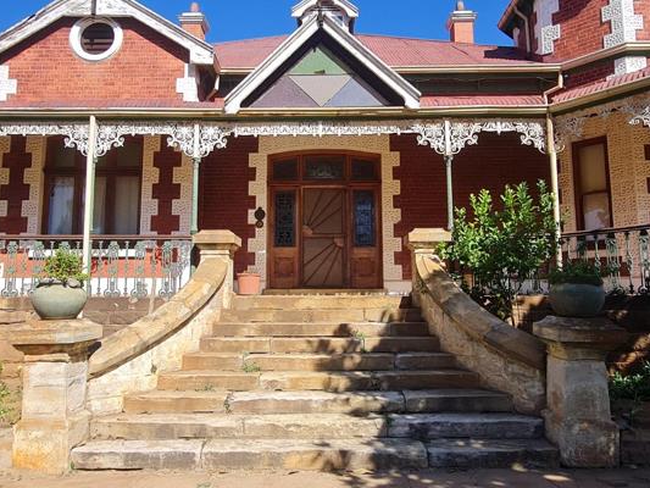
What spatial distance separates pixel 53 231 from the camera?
9597 mm

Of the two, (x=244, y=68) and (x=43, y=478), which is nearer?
(x=43, y=478)

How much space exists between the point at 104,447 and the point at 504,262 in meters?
5.03

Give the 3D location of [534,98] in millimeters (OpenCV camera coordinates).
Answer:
(3726, -2590, 8975)

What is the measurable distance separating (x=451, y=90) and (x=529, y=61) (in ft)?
5.99

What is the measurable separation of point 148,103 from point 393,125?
4272 millimetres

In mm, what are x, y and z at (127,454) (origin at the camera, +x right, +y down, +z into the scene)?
(-1588, 1691, 4006)

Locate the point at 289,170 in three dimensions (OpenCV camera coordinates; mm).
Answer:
(-732, -1524, 10349)

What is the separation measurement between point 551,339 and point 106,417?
13.0 feet

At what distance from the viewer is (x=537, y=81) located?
1053 cm

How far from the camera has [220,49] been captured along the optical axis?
13.0 meters

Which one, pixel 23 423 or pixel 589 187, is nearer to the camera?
pixel 23 423

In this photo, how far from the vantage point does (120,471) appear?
3967 mm

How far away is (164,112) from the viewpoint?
8178mm

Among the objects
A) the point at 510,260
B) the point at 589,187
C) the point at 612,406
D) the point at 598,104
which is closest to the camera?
the point at 612,406

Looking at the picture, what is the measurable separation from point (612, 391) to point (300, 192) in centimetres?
653

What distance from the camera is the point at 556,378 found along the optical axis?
429 cm

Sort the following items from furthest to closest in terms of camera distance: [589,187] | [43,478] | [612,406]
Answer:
1. [589,187]
2. [612,406]
3. [43,478]

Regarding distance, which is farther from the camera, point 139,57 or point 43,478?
point 139,57

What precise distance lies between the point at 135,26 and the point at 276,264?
5.58 m

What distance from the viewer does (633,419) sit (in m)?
4.55

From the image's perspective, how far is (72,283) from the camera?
4383mm

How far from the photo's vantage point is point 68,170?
9.74 metres
